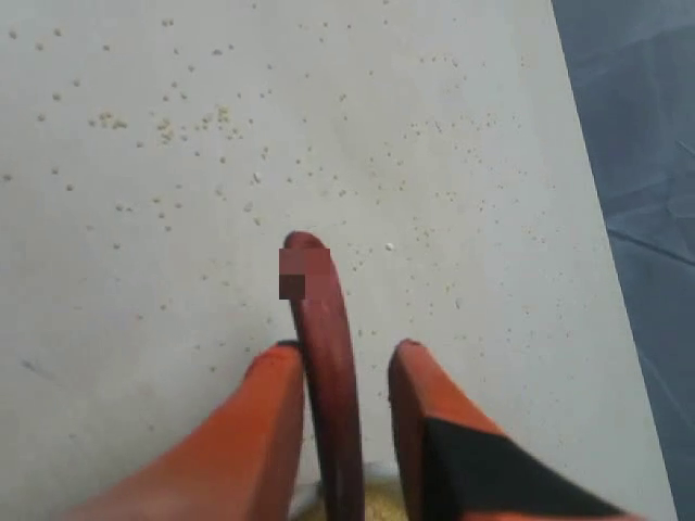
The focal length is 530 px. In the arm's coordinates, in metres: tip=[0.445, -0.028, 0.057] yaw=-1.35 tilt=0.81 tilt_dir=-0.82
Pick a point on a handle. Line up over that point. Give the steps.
Handle: at (331, 403)
Going straight down, the gripper lands at: (336, 374)
Gap right in the picture ≈ -0.002 m
Gap up in the picture ≈ -0.007 m
Picture right, in the arm's axes = (cos(yaw), sin(yaw)) = (cos(-1.35), sin(-1.35)) = (0.219, -0.976)
Picture up, in the arm's axes = (-sin(yaw), cos(yaw)) = (0.976, 0.219)
Move = gap right · picture right + gap up · picture up = -0.002 · (0.219, -0.976) + (-0.007) · (0.976, 0.219) = (-0.007, 0.000) m
New position = tip + move = (0.445, -0.028) + (-0.007, 0.000) = (0.438, -0.028) m
Distance to move = √((-0.007)² + 0.000²) = 0.007 m
Lined up before the move (within 0.02 m)? 0.007 < 0.02, so yes
